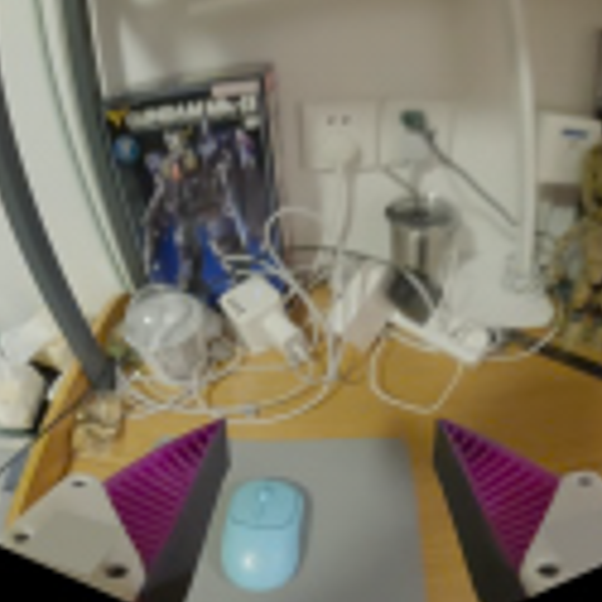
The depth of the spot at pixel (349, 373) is 47.2 centimetres.
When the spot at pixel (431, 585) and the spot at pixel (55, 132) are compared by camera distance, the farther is the spot at pixel (55, 132).
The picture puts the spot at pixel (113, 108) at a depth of 39.3 centimetres.
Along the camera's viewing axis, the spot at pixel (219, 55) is 42.5 centimetres out.
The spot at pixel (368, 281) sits 44.5 centimetres from the camera.
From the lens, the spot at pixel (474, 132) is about 46.0 centimetres away.
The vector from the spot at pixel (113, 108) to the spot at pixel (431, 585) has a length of 55.6 centimetres.
